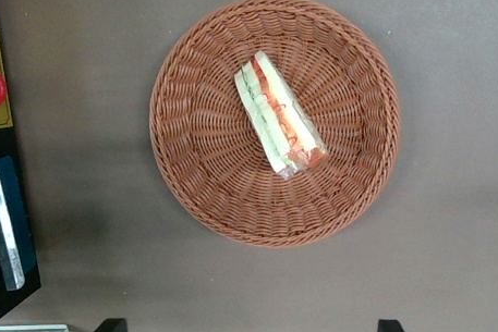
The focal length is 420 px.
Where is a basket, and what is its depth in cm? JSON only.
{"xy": [196, 175], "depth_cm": 54.6}
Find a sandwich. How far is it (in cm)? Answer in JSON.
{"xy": [279, 118], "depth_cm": 44.3}
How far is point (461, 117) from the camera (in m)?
0.528
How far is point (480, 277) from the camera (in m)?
0.590
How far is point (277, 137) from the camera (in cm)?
43.5
